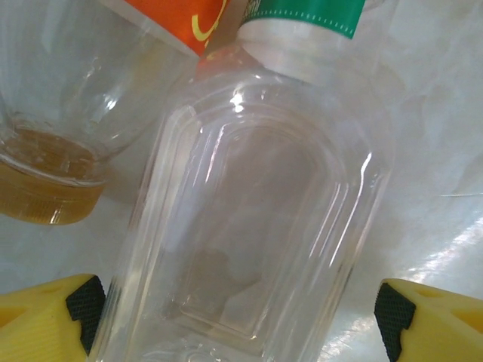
Which horizontal direction in the image must a gripper holding the labelled bottle @ (x=267, y=175) go to deliver it to the orange label @ (x=192, y=20), left or right? -> left
Does nudging the orange label @ (x=192, y=20) on its right side, as the camera sees it, move it closer or farther, relative to the labelled bottle @ (x=267, y=175)? -> farther
If an ultrasonic sensor beside the lens pinged both, which echo would return last: the orange label @ (x=192, y=20) or the labelled bottle @ (x=267, y=175)? -> the labelled bottle
After mirroring the image top-to-bottom, which would appear higher, the orange label @ (x=192, y=20) or the labelled bottle @ (x=267, y=175)? -> the labelled bottle
To get the orange label @ (x=192, y=20) sharp after focusing on the labelled bottle @ (x=267, y=175), would the focus have to move farther out? -> no
